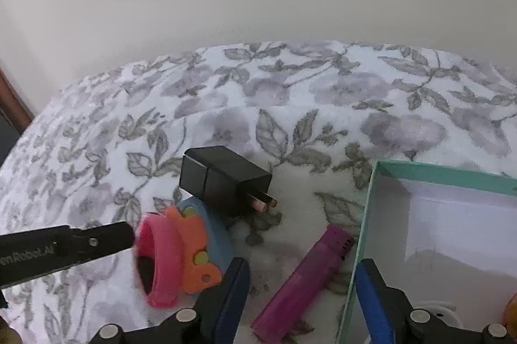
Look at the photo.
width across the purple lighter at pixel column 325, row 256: 0.019 m.
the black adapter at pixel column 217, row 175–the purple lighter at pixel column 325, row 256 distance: 0.082 m.
